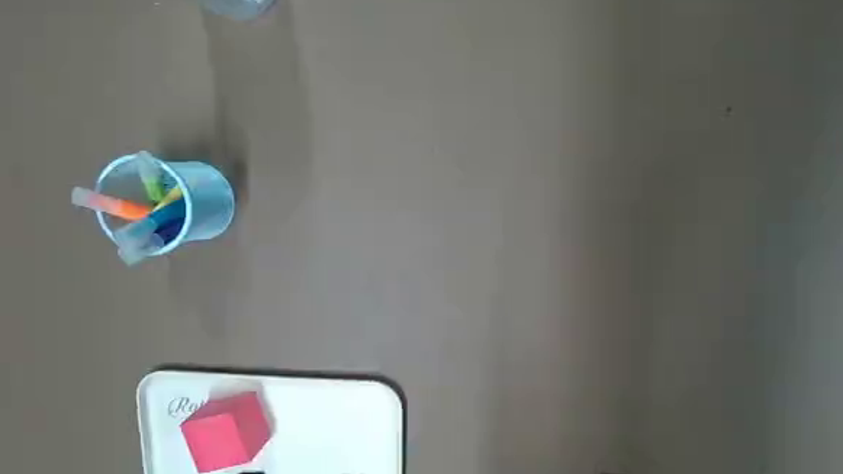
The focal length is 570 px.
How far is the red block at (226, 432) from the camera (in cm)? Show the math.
Real size: about 7.8 cm
Opposite edges: (216, 399), (236, 465)
Size in pixels = sqrt((236 - 216)^2 + (465 - 399)^2) = 69 px
Depth = focal length * real size / size in pixels = 570 * 7.8 / 69 = 64.4 cm
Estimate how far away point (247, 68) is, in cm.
57.2
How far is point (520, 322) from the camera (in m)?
0.616
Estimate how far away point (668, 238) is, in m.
0.590
